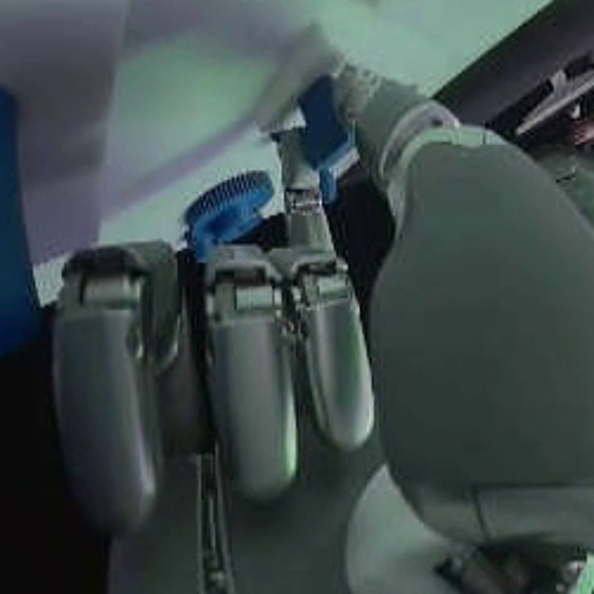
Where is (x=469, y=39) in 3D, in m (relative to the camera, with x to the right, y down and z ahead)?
(0.097, -0.119, 0.140)

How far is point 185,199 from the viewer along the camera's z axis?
0.182 m

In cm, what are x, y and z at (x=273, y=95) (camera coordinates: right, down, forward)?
(-1.2, -6.6, 12.3)

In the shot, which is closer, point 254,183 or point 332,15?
point 332,15

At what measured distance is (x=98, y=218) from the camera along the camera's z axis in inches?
5.48

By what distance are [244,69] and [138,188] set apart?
0.068 metres

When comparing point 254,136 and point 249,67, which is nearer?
point 249,67

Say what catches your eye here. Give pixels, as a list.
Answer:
- gear (226,209)

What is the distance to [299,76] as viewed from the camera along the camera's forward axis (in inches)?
4.36

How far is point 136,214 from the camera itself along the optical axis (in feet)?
0.524

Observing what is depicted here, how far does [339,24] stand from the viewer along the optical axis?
0.325 ft

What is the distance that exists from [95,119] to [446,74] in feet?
0.694

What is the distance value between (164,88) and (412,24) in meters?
0.102

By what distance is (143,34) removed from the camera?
6.8 centimetres

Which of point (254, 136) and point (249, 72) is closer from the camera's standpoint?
point (249, 72)

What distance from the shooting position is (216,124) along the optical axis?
0.417ft

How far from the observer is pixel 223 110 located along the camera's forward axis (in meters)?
0.119

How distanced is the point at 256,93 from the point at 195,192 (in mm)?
76
